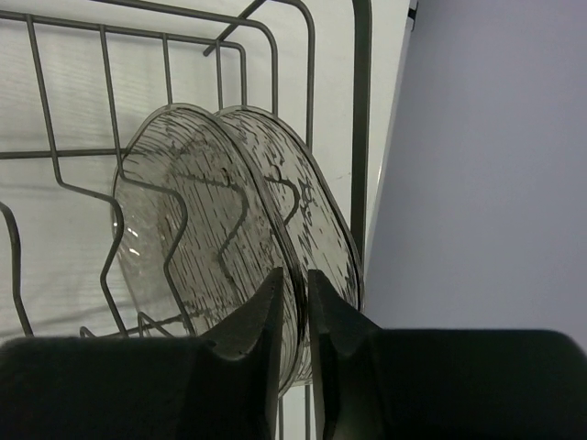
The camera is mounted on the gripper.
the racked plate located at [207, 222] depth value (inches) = 7.4
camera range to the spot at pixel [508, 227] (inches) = 11.8
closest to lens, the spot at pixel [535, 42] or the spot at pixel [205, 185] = spot at pixel [205, 185]
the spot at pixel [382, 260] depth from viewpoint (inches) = 15.7
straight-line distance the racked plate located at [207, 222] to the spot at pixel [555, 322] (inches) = 10.6
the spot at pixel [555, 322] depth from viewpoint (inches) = 10.7
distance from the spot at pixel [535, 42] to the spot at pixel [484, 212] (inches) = 5.6
